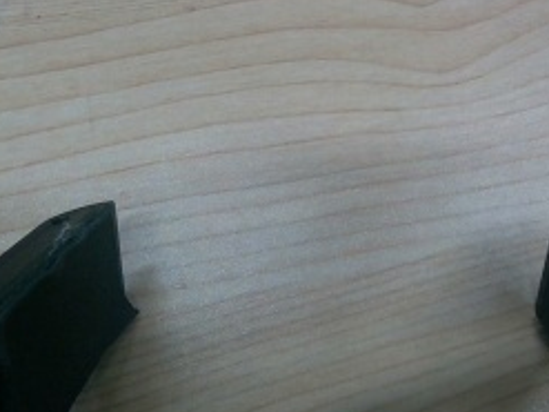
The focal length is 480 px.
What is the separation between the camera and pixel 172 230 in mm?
109

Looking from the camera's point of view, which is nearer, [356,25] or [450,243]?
[450,243]

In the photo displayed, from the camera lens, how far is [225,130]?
12.1cm

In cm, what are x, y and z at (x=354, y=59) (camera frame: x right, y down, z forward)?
(2.2, -3.9, 13.0)

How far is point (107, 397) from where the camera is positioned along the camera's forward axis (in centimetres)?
9.4

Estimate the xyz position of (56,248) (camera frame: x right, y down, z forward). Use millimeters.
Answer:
(-33, 6, 73)

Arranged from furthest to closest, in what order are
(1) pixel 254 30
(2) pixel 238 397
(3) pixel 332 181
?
(1) pixel 254 30, (3) pixel 332 181, (2) pixel 238 397

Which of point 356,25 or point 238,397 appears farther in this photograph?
point 356,25

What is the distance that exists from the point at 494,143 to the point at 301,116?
0.048 metres

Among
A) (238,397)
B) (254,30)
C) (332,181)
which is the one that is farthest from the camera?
(254,30)

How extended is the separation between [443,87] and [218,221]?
6.8 centimetres

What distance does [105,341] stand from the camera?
0.086 meters

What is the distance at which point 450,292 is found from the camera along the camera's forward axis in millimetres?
101

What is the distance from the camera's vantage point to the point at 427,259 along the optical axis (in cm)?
10.5

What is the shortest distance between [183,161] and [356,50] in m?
0.056

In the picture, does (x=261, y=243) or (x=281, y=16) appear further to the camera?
(x=281, y=16)

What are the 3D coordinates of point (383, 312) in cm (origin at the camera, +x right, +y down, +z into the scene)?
(2.3, 2.2, 10.0)

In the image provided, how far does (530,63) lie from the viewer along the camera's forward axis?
0.128m

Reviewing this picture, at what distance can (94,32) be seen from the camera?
0.447 ft

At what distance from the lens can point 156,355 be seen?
9.7 centimetres

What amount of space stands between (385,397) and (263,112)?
0.237ft

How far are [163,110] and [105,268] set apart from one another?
0.053 metres

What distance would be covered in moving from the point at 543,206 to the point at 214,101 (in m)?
0.083
